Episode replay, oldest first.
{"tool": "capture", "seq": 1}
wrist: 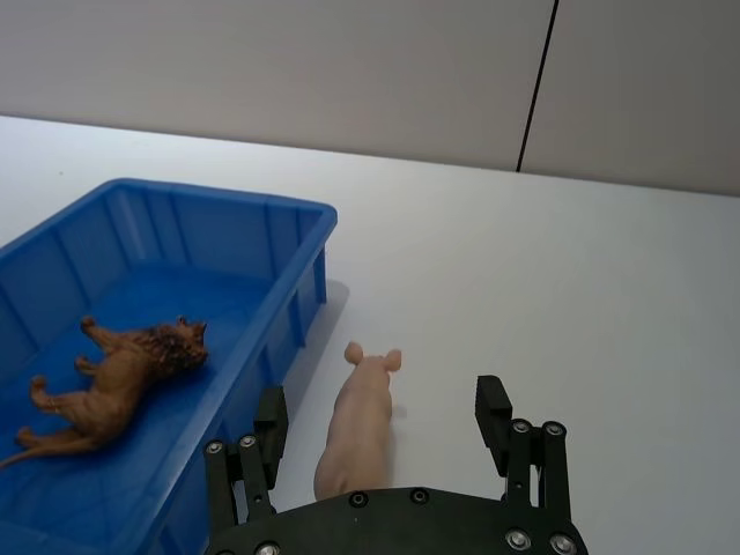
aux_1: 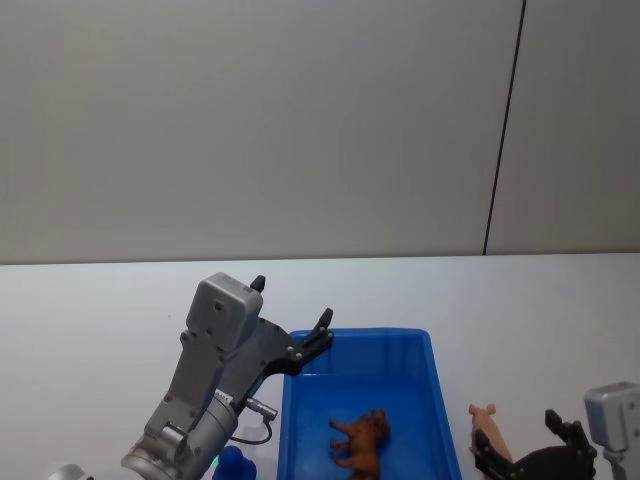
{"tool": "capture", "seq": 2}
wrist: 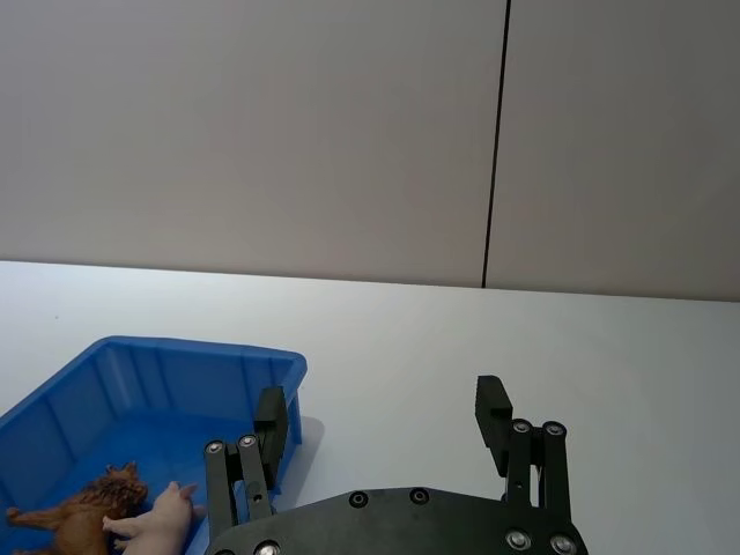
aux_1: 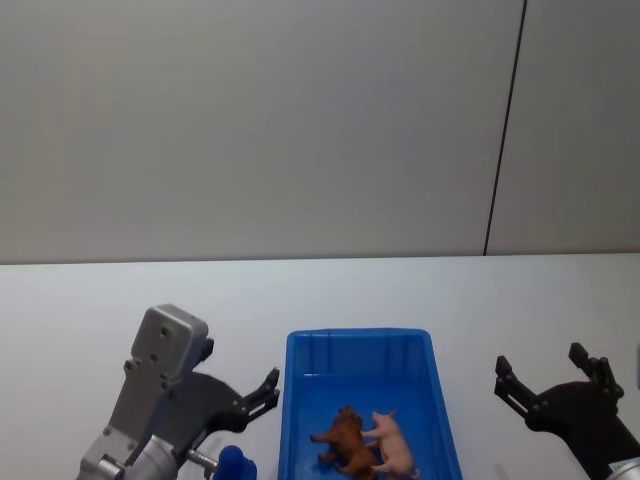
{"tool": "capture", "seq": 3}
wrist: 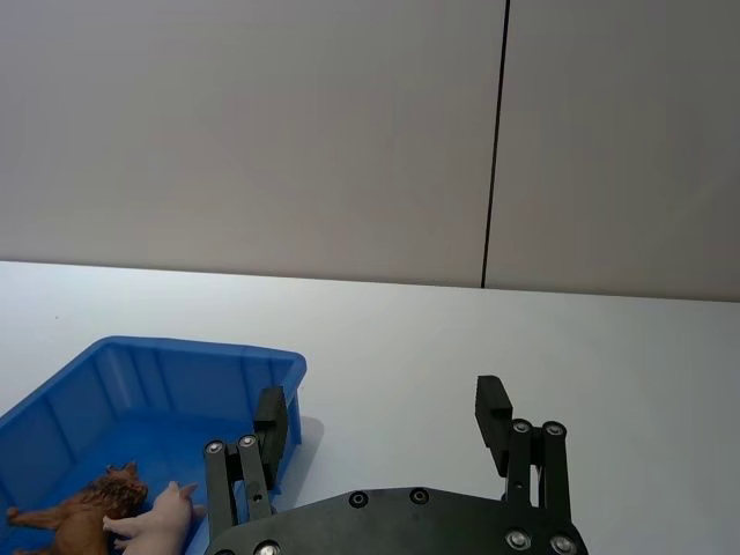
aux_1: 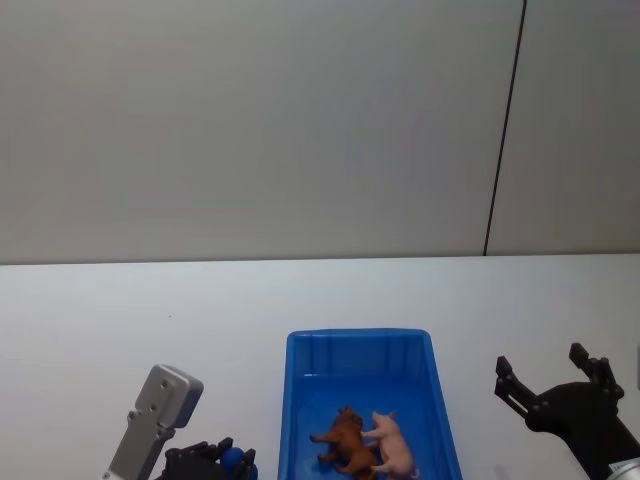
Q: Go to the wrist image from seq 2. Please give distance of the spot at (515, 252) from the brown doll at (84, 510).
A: approximately 48.4 centimetres
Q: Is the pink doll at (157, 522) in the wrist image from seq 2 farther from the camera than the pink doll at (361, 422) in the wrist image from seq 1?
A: yes
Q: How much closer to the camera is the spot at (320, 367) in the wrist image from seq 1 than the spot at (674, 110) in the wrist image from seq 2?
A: 16.0 centimetres
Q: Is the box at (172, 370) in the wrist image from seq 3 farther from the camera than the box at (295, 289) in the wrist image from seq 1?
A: yes
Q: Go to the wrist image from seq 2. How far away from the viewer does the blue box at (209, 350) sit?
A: approximately 35.3 centimetres
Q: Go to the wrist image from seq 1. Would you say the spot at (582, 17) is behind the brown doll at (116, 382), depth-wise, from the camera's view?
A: yes
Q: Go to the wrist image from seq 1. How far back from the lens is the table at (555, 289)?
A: approximately 36.3 centimetres
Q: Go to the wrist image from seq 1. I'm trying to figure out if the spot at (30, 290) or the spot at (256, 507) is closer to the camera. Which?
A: the spot at (256, 507)
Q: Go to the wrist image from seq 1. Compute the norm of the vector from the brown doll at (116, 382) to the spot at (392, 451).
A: approximately 15.3 centimetres
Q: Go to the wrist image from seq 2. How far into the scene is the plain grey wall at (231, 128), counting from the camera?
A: approximately 54.8 centimetres
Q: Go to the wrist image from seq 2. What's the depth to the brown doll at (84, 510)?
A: approximately 27.6 centimetres
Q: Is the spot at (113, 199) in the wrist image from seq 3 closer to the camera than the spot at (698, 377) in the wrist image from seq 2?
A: no
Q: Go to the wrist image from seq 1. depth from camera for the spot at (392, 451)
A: approximately 24.9 centimetres
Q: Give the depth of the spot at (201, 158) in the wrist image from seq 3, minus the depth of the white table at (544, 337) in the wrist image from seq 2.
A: 9.2 centimetres
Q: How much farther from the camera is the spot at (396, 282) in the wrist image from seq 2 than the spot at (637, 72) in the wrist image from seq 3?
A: 15.9 centimetres
